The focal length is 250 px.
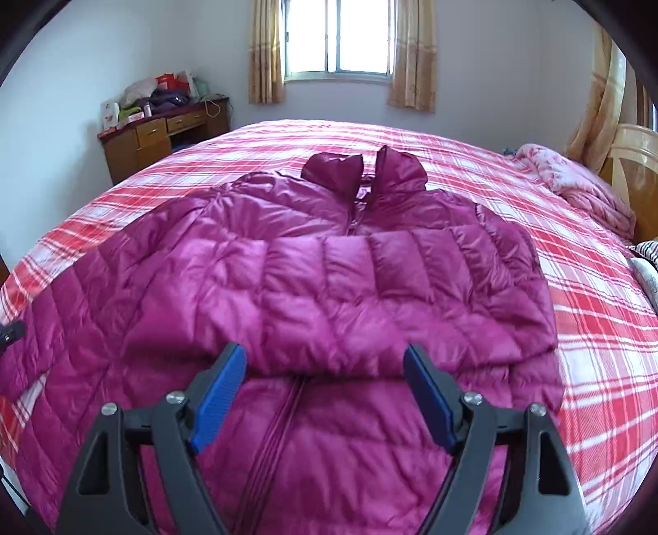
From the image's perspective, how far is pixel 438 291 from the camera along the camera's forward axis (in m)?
0.18

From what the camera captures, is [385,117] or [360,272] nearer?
[360,272]

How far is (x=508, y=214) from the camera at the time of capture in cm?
33.9

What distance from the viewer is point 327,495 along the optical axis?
0.286 ft

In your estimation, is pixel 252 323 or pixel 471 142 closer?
pixel 252 323

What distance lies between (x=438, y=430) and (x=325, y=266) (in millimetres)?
147

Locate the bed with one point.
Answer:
(596, 329)

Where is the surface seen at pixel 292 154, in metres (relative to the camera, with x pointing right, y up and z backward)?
(-0.070, 0.292, -0.529)

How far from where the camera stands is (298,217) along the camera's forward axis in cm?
27.4

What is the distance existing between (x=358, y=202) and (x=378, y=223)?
5.6 centimetres

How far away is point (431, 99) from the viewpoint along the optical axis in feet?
4.39

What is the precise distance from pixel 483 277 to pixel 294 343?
165 millimetres

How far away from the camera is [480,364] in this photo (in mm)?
132

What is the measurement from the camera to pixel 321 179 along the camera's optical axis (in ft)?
1.09

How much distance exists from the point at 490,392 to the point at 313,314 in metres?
0.13

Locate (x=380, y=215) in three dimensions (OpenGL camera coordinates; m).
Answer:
(0.068, 0.077, -0.286)

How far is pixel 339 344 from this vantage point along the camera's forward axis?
0.14 m

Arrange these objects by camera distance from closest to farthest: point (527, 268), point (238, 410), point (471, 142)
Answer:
point (238, 410), point (527, 268), point (471, 142)
